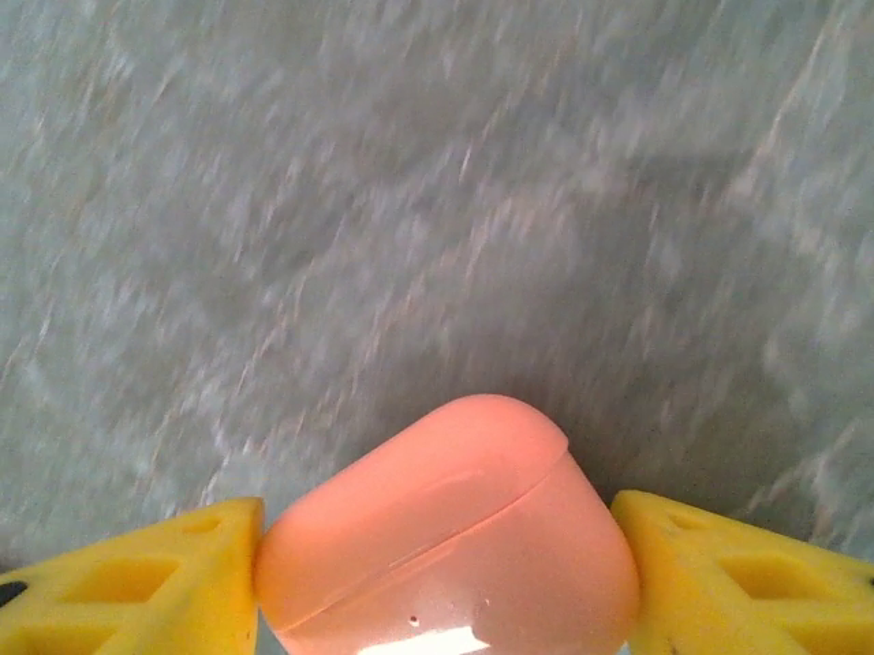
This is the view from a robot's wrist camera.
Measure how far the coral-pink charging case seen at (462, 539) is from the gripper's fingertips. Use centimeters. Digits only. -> 2
